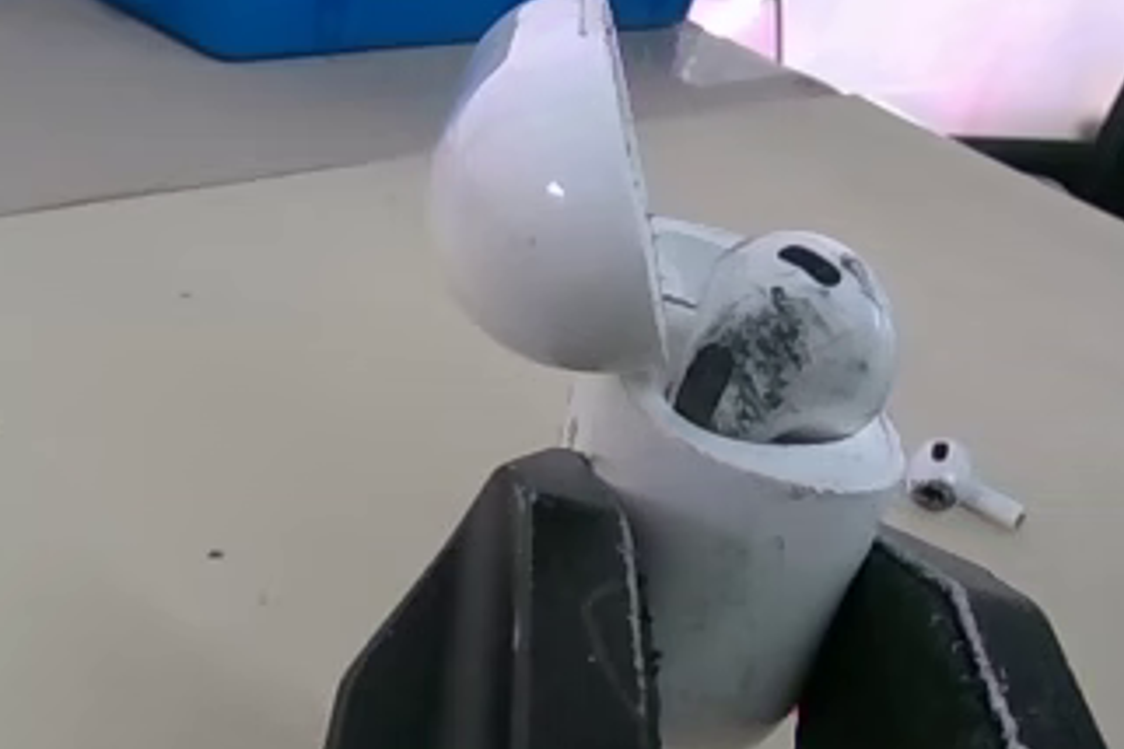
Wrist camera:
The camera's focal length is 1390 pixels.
Query: How long is it, the lid @ (540, 229)?
Result: Estimated 2.1 cm.
